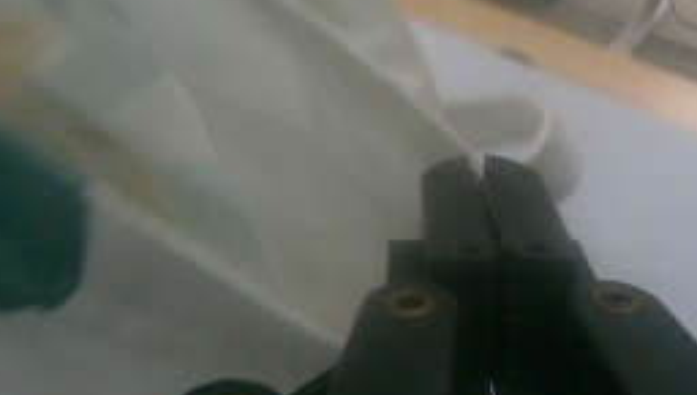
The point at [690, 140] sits 0.41m from the camera.
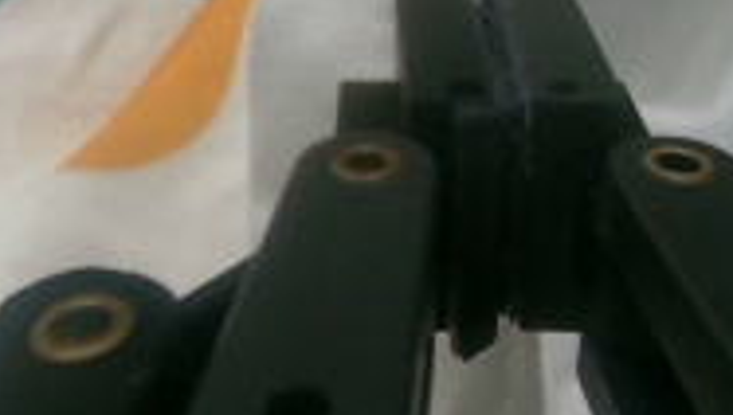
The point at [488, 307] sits 0.09m from the camera.
